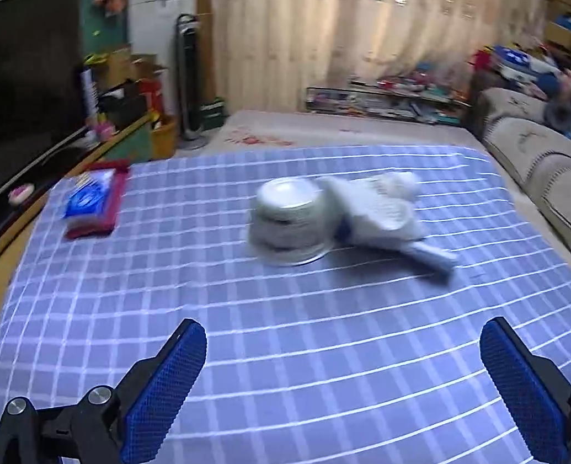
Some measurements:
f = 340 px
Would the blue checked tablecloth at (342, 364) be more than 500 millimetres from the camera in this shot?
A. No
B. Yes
A

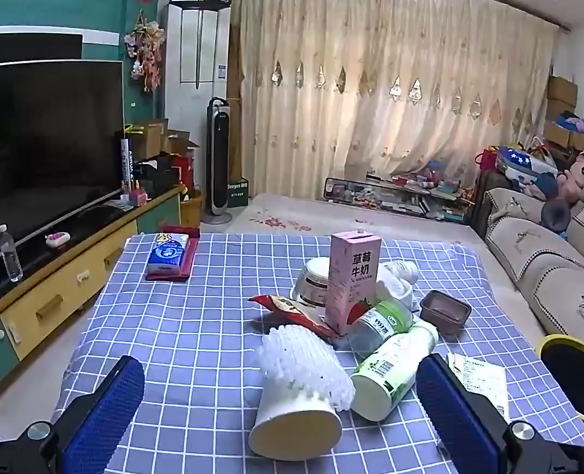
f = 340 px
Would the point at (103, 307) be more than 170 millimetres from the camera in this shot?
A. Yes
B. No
A

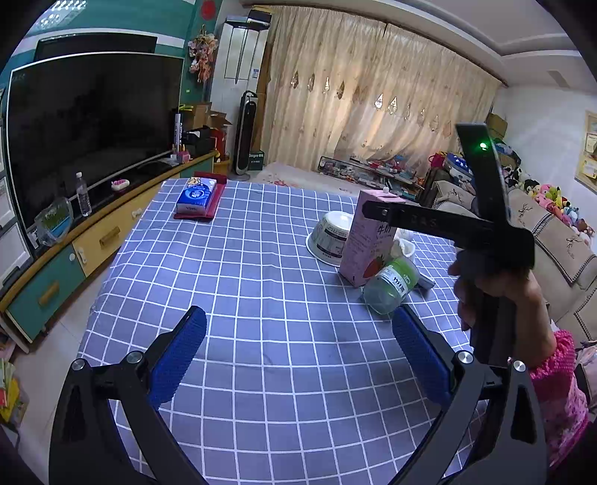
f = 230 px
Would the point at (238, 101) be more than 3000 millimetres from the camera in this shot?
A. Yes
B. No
B

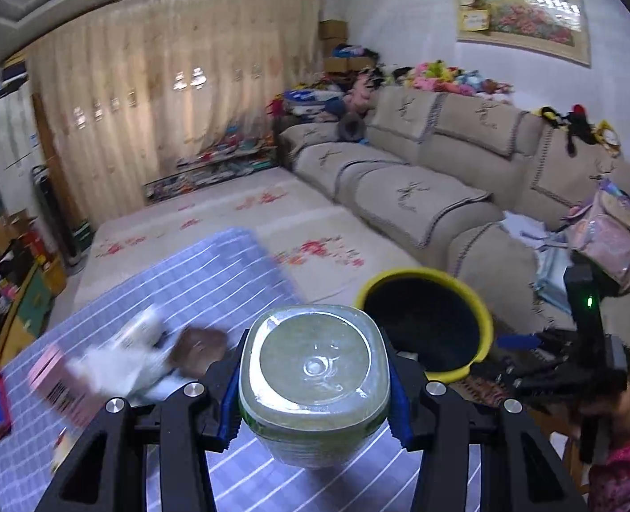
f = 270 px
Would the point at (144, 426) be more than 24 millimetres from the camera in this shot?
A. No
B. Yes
B

